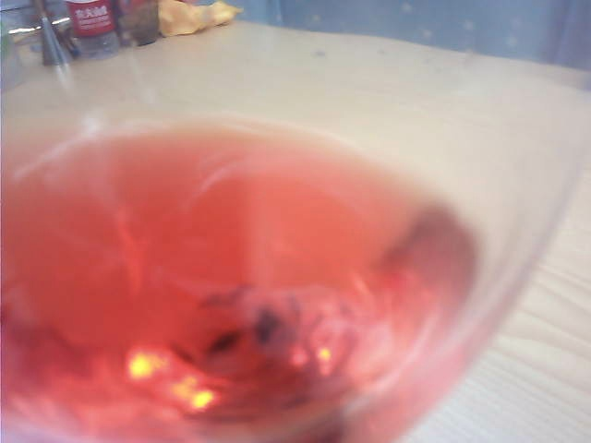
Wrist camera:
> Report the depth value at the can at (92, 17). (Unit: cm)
67.7 cm
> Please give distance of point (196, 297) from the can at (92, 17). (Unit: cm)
63.8 cm
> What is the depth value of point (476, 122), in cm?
40.3 cm
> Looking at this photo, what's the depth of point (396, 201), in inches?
11.8 in
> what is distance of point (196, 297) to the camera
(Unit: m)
0.235 m
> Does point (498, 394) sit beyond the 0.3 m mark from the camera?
No
